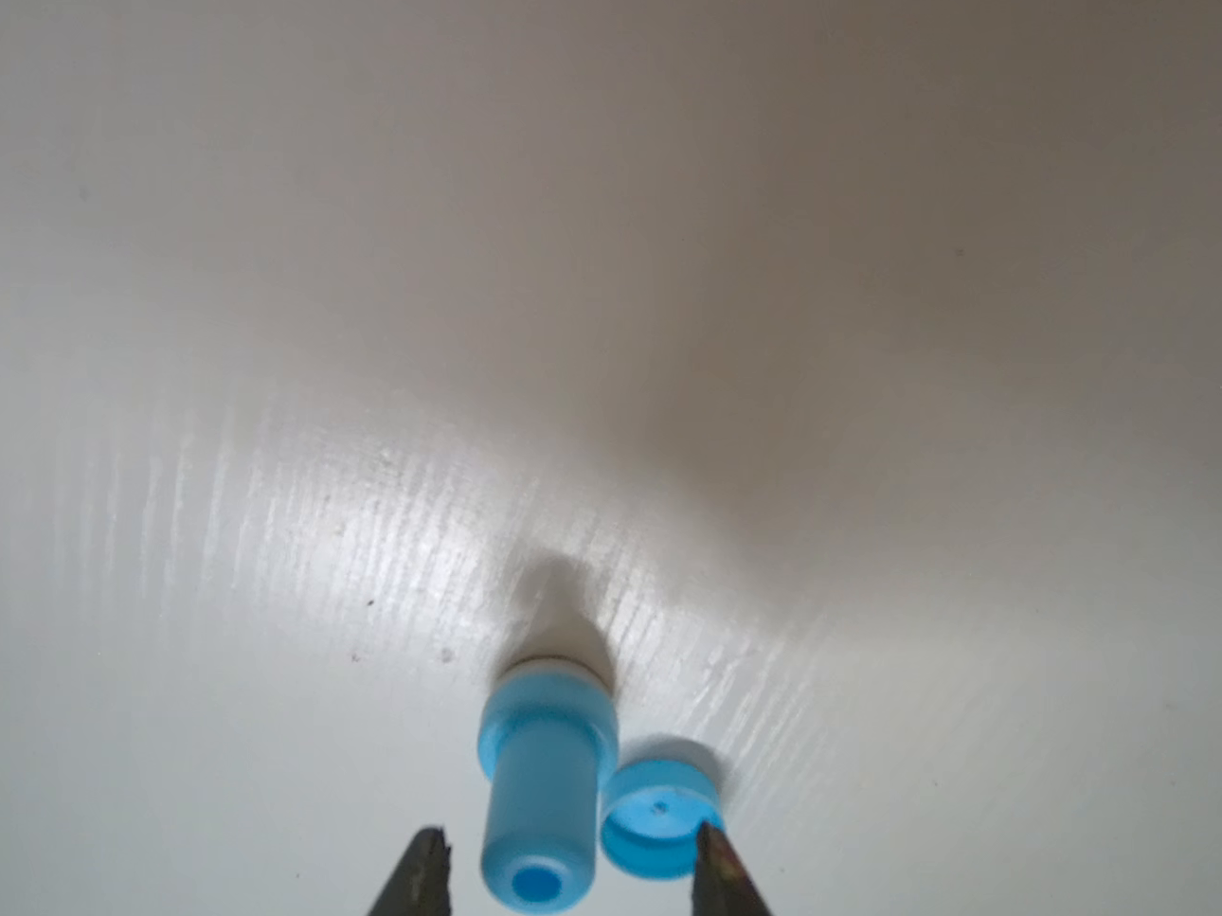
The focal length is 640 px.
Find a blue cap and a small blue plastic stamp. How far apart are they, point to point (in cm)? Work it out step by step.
Blue cap: at (660, 799), depth ≈ 12.9 cm
Small blue plastic stamp: at (533, 697), depth ≈ 11.3 cm
Offset across the image ≈ 3.4 cm
Depth offset = 12.9 - 11.3 = 1.6 cm
Straight-line distance = √(offset across the image² + depth offset²) = √(3.4² + 1.6²) = 3.8 cm
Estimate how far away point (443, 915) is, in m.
0.088
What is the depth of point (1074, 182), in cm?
8.9
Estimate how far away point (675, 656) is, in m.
0.122
